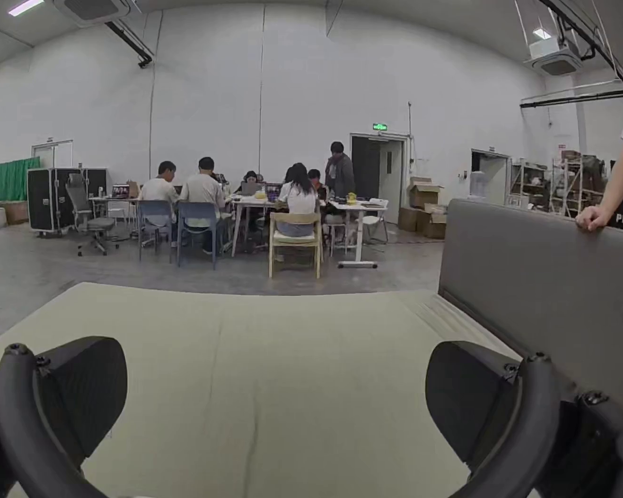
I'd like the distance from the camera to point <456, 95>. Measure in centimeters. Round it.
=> Around 593 centimeters.
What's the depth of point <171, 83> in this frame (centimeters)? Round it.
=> Around 476 centimeters.
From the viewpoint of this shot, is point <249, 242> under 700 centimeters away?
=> Yes.
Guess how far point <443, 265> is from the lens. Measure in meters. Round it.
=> Around 1.36 meters.
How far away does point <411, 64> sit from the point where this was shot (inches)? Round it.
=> Around 217 inches.
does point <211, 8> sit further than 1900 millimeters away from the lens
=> Yes.
